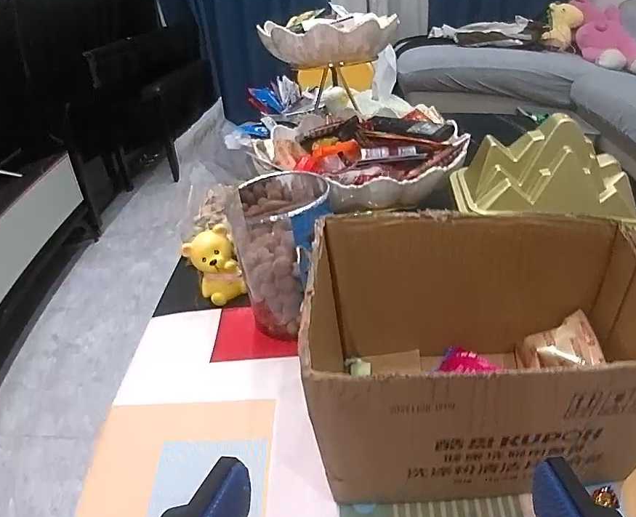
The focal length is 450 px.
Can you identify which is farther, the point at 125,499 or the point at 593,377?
the point at 125,499

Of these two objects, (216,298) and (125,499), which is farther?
(216,298)

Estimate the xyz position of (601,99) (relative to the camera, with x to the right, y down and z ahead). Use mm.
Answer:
(1031, -666, 1390)

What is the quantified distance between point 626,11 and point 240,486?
3025mm

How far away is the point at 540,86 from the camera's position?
167.2 cm

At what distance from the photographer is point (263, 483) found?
1.030 ft

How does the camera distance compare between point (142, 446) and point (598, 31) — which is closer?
point (142, 446)

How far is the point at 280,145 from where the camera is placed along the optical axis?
56.4 cm

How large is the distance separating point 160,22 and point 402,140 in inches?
102.85

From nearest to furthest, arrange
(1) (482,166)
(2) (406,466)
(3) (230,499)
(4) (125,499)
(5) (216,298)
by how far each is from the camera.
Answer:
(3) (230,499)
(2) (406,466)
(4) (125,499)
(1) (482,166)
(5) (216,298)

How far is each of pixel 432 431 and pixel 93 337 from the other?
3.975 feet

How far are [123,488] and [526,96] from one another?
1.970m

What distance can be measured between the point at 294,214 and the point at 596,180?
0.297m

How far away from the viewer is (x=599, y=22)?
1.837 meters

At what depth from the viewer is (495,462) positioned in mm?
236

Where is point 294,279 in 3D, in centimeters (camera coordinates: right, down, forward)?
(-2.2, 1.9, 40.3)

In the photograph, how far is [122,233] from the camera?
1.707 meters

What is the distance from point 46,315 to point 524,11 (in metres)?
2.846

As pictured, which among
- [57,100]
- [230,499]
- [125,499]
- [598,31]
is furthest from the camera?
[598,31]

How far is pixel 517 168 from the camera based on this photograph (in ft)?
1.323

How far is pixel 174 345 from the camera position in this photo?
18.35 inches

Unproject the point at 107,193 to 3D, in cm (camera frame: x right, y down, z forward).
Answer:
(-103.2, -35.2, 201.8)

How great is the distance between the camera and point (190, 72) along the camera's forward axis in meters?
2.182
